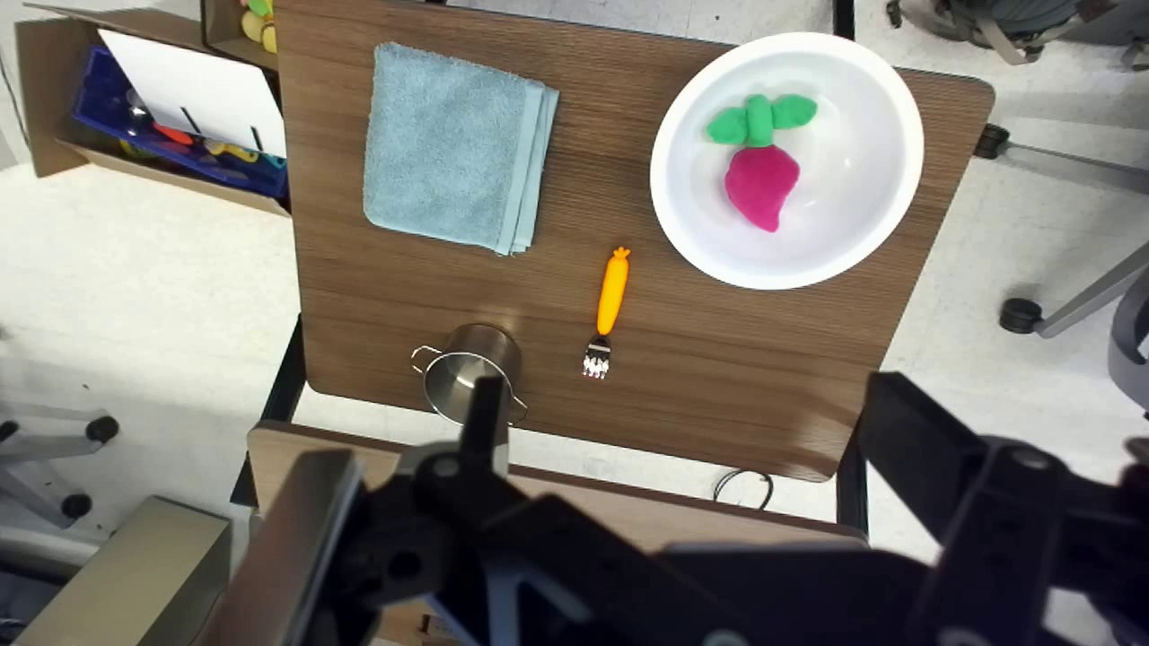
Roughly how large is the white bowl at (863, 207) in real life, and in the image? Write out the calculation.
True span ≈ 20.5 cm
Edges: (698, 73), (875, 249)
Span in the image = √((875 − 698)² + (249 − 73)²) = 250 px
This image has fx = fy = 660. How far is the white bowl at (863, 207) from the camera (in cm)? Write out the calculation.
Depth = focal length × true span / span in the image = 660 × 20.5 / 250 = 54.1 cm
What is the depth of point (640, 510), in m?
0.653
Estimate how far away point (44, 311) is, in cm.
171.7
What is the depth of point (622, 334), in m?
0.702
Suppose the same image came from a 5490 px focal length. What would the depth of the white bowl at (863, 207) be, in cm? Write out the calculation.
Depth = focal length × true span / span in the image = 5490 × 20.5 / 250 = 450.2 cm
